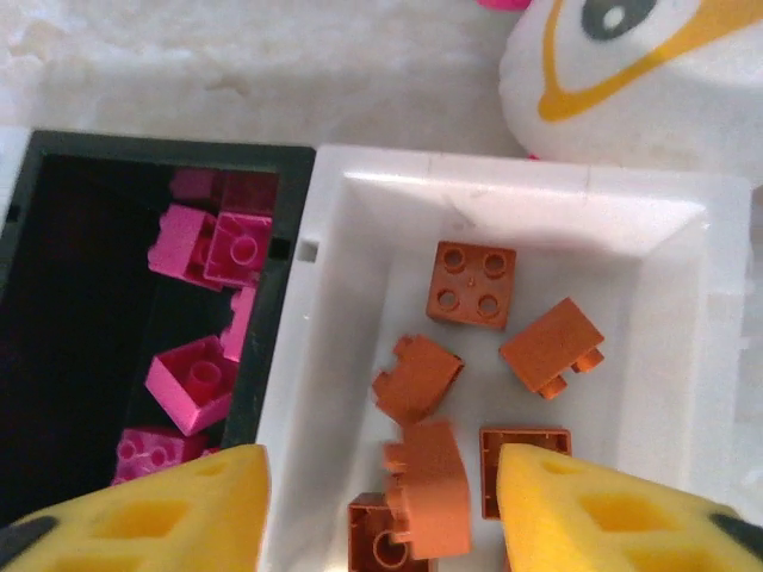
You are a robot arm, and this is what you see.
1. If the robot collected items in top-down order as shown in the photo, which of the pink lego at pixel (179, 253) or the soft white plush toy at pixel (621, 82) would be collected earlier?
the soft white plush toy
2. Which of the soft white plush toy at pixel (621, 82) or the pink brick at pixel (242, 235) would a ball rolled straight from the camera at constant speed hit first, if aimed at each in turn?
the soft white plush toy
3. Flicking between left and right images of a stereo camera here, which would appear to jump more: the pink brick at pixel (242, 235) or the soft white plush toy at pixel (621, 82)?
the soft white plush toy
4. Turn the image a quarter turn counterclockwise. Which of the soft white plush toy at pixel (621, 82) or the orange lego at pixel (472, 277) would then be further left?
the soft white plush toy
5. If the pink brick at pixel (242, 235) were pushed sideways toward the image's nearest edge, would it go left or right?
left
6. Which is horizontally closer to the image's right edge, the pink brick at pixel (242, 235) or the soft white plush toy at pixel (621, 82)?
the soft white plush toy
